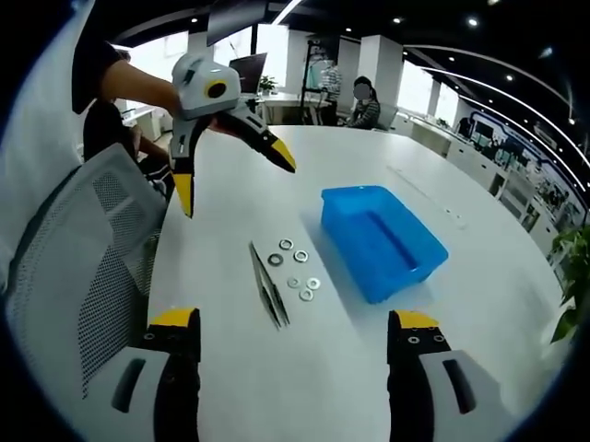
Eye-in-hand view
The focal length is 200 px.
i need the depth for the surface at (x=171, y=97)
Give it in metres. About 0.187 m.
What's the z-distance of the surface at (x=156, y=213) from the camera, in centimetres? About 28.4 cm.
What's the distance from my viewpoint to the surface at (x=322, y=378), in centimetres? About 13.5 cm.
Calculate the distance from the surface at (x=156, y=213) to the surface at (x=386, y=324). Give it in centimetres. About 38.8 cm.
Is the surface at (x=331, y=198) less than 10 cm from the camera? No.
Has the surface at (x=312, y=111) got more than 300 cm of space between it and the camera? No.
